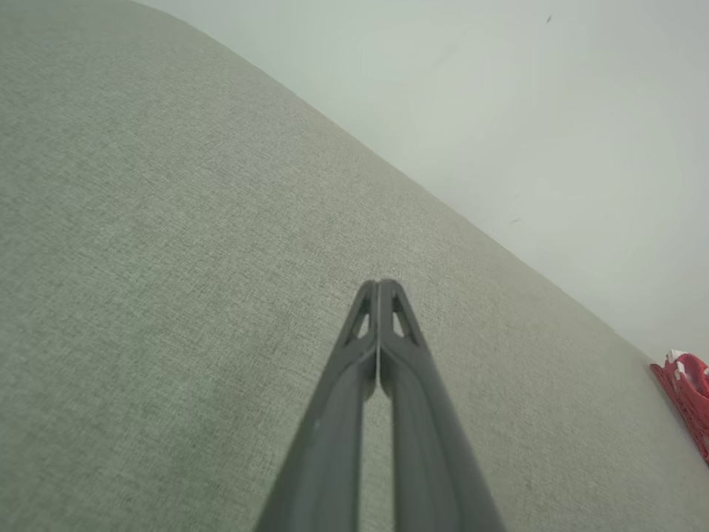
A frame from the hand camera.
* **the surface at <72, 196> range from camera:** 181 mm.
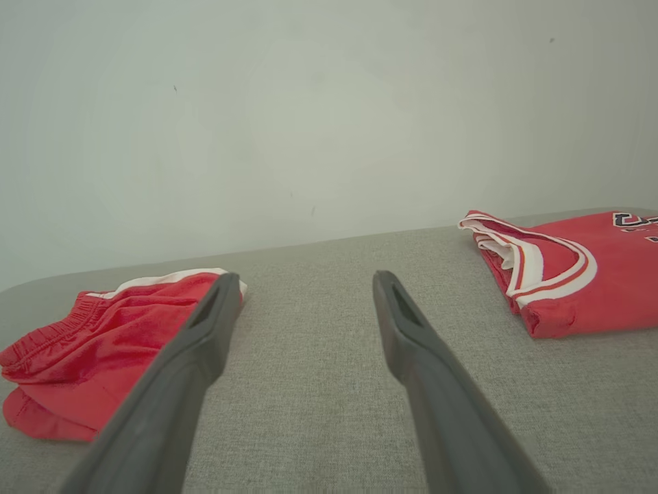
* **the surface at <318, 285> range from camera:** 354 mm.
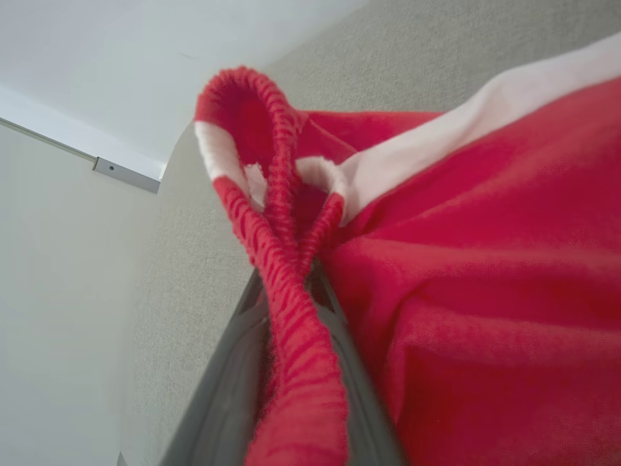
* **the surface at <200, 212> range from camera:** 367 mm.
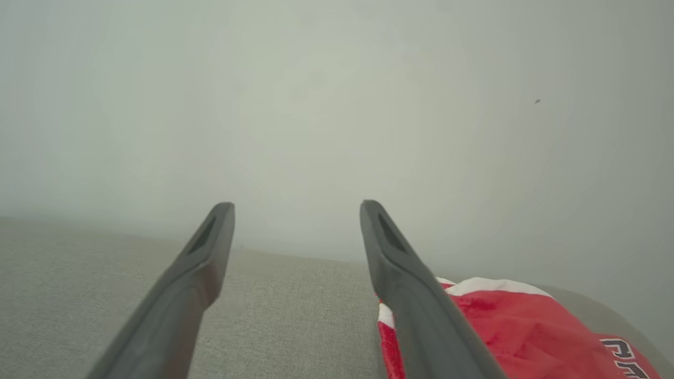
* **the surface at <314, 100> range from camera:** 474 mm.
